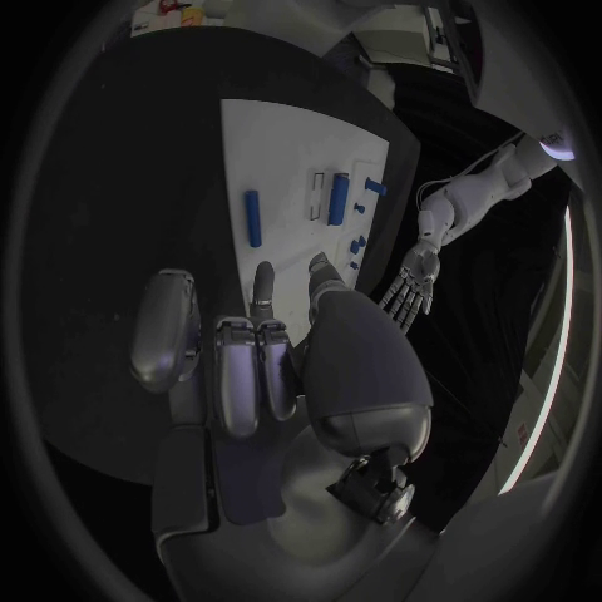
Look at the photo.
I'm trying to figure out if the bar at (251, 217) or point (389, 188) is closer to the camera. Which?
bar at (251, 217)
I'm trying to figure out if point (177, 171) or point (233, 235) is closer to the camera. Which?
point (177, 171)
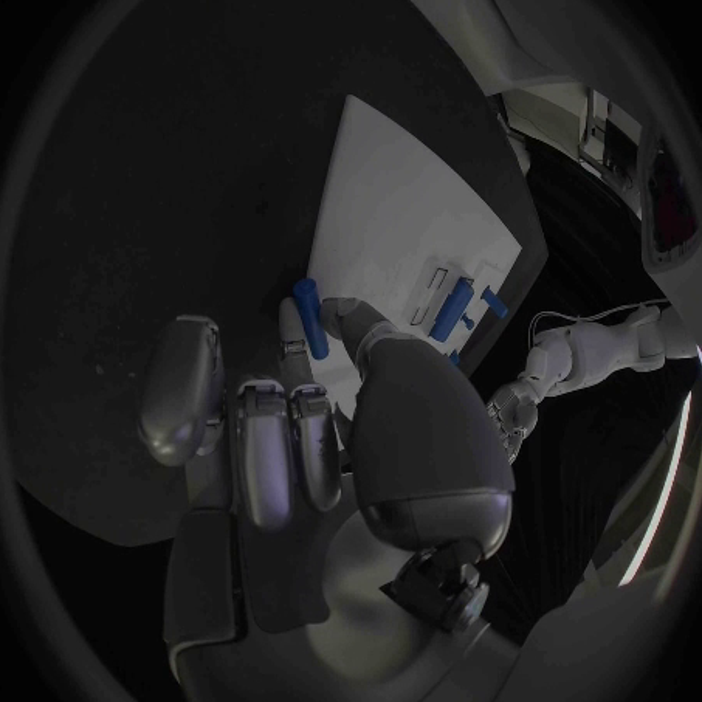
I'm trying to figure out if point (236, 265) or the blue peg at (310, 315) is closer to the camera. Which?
point (236, 265)
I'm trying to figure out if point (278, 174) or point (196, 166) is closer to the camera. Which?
point (196, 166)
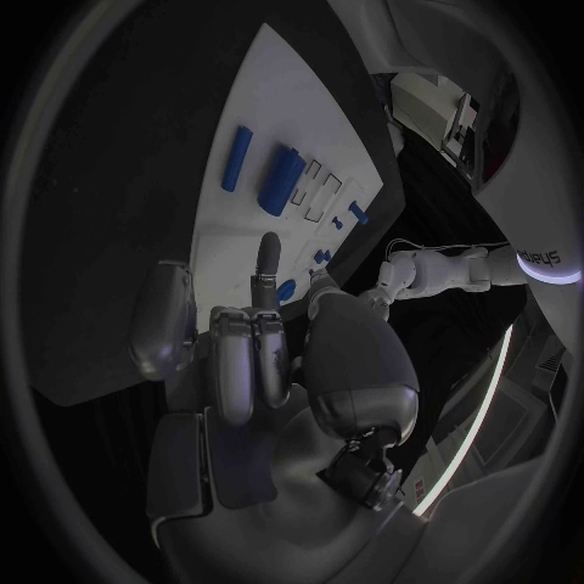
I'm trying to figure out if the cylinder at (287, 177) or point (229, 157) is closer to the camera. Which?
point (229, 157)
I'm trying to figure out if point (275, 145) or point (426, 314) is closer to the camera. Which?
point (275, 145)
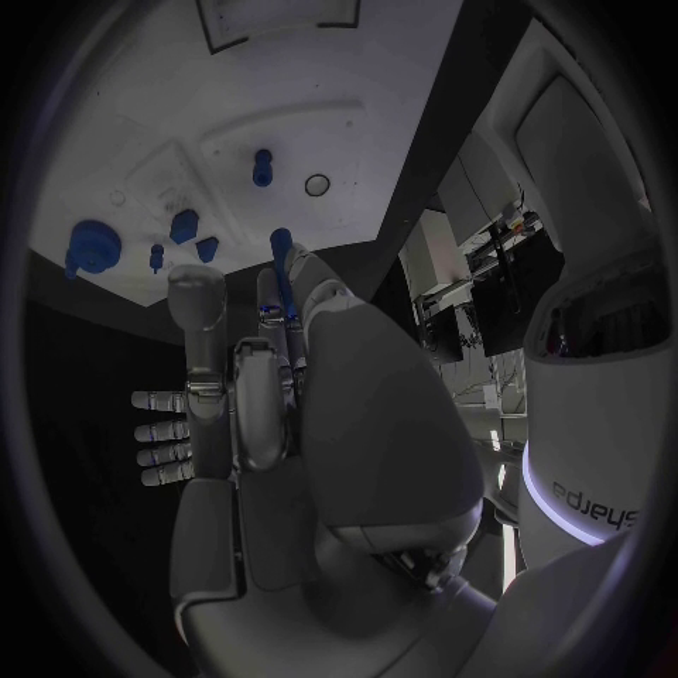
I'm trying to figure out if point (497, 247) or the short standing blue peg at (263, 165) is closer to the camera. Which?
short standing blue peg at (263, 165)
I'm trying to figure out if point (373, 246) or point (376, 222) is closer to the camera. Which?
point (376, 222)
